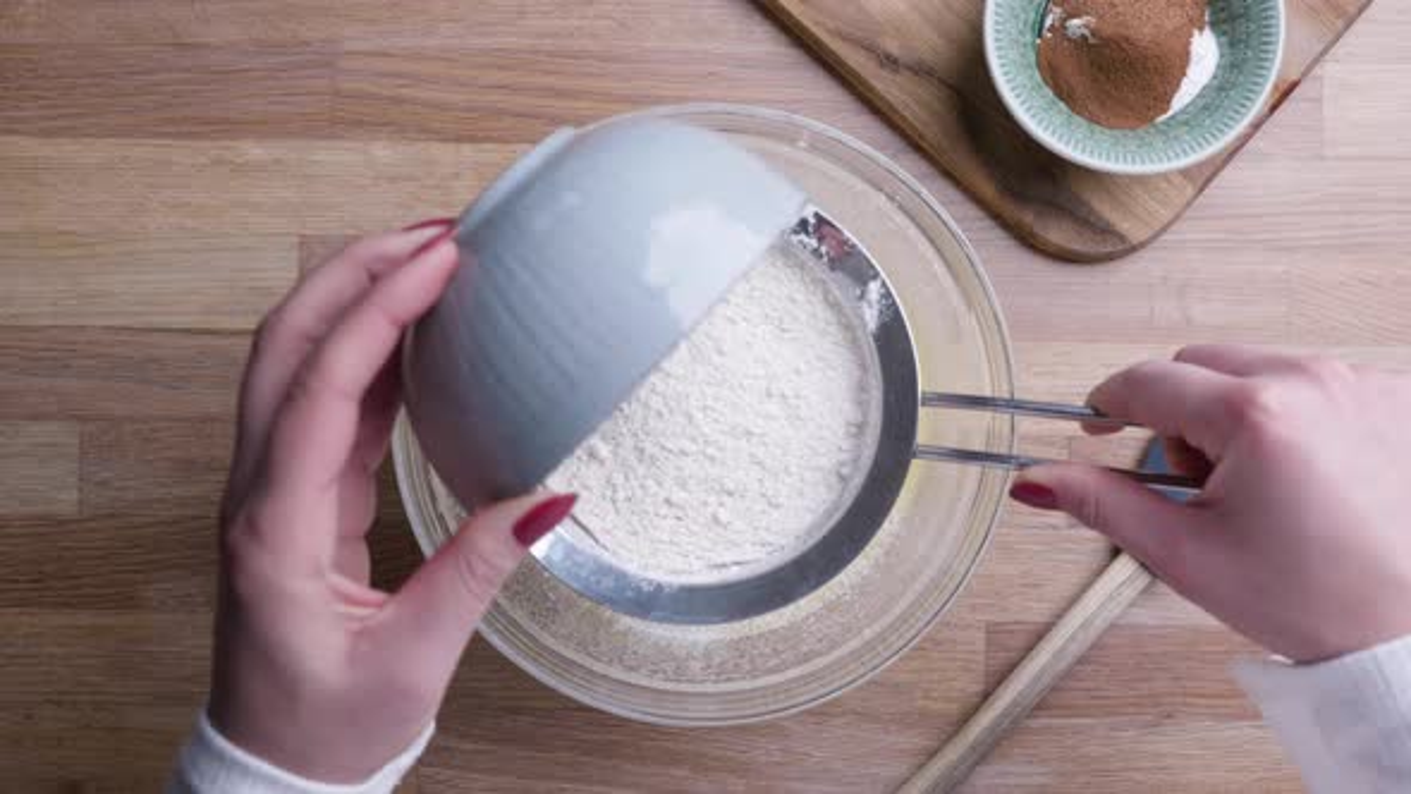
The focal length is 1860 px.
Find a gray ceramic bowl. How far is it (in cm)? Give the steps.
Pixel: (579, 290)
Edge pixels: (426, 453), (723, 137)
Size in the image = sqrt((723 - 426)^2 + (453 - 137)^2) = 434 px
Real size: about 13.0 cm
Depth = focal length * real size / size in the image = 1860 * 13.0 / 434 = 55.7 cm
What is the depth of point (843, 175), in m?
0.757
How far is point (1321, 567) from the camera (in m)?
0.621
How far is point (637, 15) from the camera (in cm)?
77.7
